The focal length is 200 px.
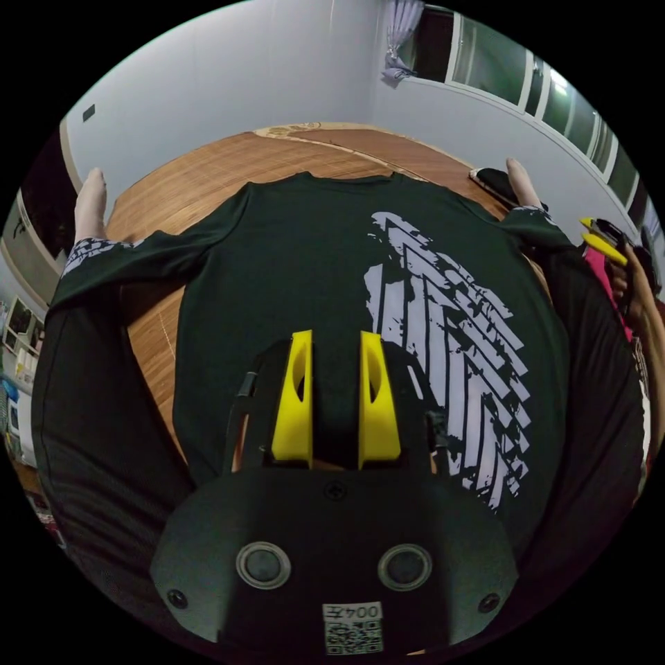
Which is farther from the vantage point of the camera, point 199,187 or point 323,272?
point 199,187

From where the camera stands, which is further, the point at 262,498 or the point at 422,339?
the point at 422,339

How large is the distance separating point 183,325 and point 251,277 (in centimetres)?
10.3

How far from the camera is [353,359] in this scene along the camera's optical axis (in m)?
0.190

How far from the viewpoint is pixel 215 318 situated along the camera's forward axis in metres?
0.199

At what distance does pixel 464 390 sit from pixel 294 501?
204mm

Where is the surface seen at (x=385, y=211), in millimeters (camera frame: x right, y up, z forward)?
(89, 230, 305)

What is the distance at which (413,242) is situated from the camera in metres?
0.273

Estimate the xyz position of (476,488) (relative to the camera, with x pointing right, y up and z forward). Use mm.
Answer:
(147, -157, 136)

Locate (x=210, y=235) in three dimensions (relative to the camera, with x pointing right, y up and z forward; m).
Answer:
(-0.203, 0.166, 0.252)

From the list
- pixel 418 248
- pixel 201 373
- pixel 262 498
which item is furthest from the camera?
pixel 418 248

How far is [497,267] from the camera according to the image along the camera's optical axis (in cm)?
26.8

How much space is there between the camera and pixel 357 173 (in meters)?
0.387

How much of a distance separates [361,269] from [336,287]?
0.045 metres

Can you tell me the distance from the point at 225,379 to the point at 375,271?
0.216 meters

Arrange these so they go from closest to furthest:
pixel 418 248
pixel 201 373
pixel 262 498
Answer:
pixel 262 498 → pixel 201 373 → pixel 418 248

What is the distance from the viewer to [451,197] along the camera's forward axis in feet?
1.176

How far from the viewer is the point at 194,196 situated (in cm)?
33.7

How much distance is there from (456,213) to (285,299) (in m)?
0.420

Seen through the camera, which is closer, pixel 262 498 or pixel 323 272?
pixel 262 498

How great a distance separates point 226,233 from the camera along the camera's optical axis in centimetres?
25.5

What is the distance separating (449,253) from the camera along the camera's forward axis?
0.269 metres

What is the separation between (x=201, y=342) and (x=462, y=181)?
0.894 m
